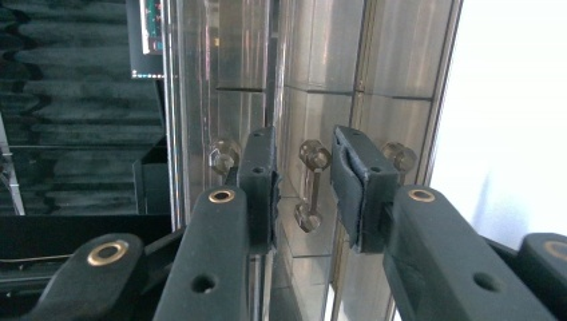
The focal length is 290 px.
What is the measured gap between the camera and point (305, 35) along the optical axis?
102mm

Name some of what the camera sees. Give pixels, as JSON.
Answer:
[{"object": "clear drawer handle", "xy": [310, 186]}]

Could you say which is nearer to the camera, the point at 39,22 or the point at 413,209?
the point at 413,209

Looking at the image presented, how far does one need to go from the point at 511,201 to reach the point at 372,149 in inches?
1.89

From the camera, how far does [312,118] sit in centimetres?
10.6

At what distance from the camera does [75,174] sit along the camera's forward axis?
1.599 m

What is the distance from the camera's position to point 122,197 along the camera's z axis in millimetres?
1674

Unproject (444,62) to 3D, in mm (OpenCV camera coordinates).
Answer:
(62, -38, 112)

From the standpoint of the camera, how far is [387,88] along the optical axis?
0.111 m

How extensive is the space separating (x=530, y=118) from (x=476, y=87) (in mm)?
23

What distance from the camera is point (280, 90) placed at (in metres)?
0.106

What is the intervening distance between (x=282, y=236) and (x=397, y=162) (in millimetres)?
51

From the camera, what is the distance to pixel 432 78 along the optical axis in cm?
11.3

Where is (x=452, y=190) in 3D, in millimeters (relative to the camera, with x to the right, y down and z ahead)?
(66, 12, 114)

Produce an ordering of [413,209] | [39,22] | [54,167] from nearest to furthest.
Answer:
[413,209]
[39,22]
[54,167]

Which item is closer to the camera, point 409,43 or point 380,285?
point 409,43

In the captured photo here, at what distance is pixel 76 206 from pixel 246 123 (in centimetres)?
195.7

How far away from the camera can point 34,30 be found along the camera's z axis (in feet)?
4.544
